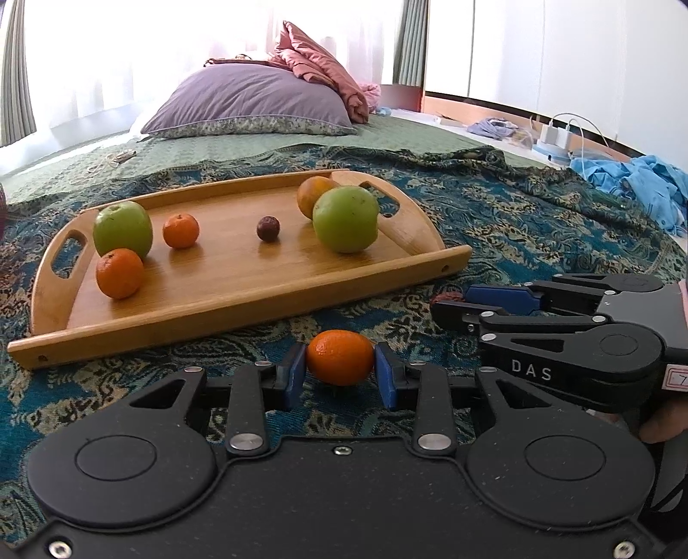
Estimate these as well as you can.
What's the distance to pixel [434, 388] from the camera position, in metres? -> I'd say 0.086 m.
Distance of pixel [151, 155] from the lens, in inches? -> It's 26.1 in away.
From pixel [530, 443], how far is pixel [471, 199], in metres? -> Around 0.435 m.
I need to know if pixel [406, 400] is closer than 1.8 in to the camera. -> No
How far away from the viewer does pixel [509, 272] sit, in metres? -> Around 0.270 m.
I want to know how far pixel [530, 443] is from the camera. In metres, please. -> About 0.053 m.
